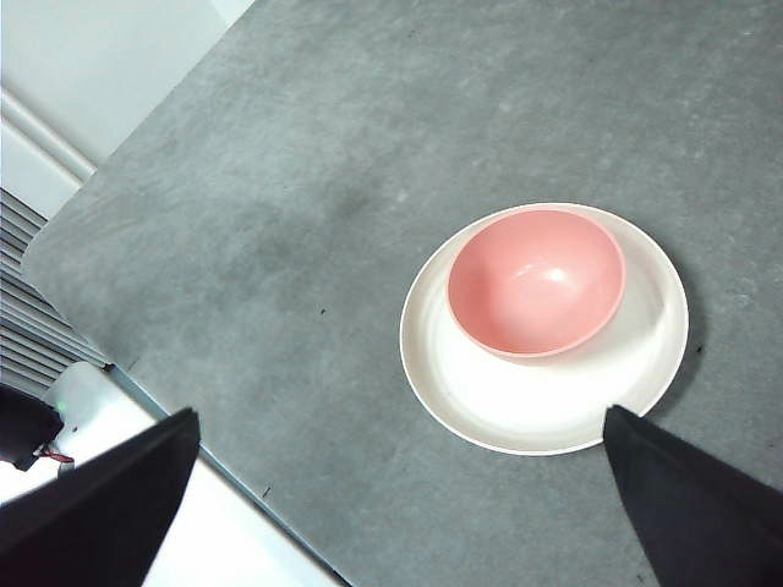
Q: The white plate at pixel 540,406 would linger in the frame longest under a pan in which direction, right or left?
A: right
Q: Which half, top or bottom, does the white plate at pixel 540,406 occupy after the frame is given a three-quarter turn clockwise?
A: top
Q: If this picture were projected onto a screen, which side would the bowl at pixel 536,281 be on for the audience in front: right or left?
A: right
